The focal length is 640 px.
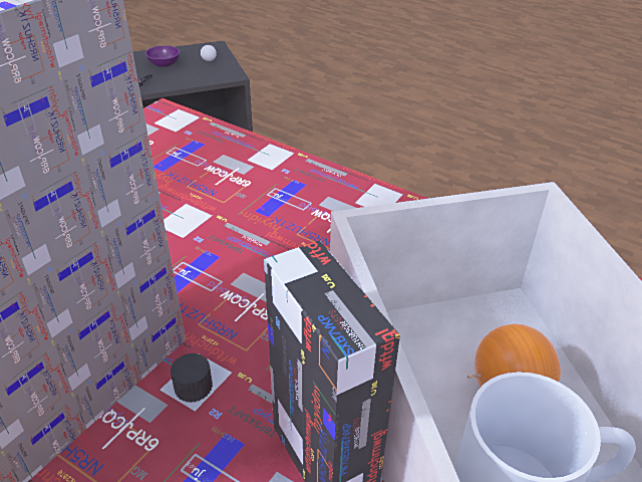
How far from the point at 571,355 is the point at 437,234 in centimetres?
15.6

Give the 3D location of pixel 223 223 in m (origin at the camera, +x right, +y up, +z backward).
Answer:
(-0.104, 0.019, -0.691)

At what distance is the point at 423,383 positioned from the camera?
0.53m

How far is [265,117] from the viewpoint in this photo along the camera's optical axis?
275.9 cm

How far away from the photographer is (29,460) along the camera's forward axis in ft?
1.50

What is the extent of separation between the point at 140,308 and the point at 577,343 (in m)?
0.36

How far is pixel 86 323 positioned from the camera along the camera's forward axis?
45.3 centimetres

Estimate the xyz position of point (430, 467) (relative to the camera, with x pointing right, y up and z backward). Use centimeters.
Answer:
(6.0, -12.4, -34.9)

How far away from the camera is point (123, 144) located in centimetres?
41.8

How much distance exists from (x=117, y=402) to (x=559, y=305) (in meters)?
0.38

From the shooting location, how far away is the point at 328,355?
33.6 cm

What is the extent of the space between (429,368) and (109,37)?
0.35 metres

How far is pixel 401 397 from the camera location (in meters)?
0.39

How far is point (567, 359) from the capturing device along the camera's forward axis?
1.796 feet

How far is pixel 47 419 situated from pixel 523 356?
1.122 ft

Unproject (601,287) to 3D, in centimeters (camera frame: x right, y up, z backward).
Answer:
(21.7, -3.6, -48.7)

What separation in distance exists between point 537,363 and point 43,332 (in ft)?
1.12

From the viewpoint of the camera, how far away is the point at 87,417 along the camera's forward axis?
492 millimetres
